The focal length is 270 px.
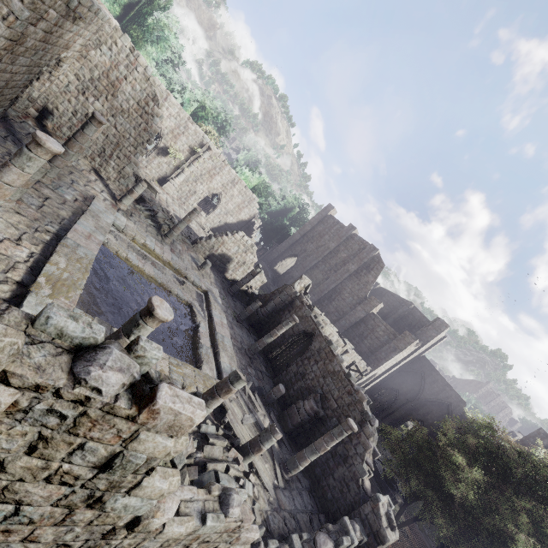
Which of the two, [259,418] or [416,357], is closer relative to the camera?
[259,418]

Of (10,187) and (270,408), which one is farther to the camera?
(270,408)

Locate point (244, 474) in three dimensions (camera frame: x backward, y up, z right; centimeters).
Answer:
(-959, -703, -103)

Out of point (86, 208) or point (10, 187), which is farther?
point (86, 208)

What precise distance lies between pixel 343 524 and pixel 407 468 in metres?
8.76

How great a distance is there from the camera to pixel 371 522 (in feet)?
37.5

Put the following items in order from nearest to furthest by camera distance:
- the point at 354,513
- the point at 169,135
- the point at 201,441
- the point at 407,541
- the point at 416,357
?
the point at 201,441 < the point at 354,513 < the point at 407,541 < the point at 169,135 < the point at 416,357

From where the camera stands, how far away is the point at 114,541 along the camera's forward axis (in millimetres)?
4184

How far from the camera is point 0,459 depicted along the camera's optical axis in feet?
8.18

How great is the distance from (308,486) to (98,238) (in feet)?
50.3

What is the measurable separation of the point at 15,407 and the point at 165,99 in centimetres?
2938

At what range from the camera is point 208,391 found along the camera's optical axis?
26.4ft

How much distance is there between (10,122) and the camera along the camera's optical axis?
13.5 metres

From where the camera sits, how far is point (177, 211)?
27.3 m

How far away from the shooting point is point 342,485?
13.0 metres

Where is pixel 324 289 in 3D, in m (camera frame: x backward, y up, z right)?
(-33.22, -1.92, 6.07)

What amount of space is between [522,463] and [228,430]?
17.9 metres

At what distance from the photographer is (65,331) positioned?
250 cm

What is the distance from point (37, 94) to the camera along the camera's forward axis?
14352mm

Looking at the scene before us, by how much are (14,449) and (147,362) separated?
1.27 m

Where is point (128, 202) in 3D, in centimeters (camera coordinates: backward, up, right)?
(-1702, 444, -907)

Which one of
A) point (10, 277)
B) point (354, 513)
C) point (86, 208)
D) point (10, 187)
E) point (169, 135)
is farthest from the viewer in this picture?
point (169, 135)

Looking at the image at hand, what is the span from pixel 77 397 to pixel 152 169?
29.8m
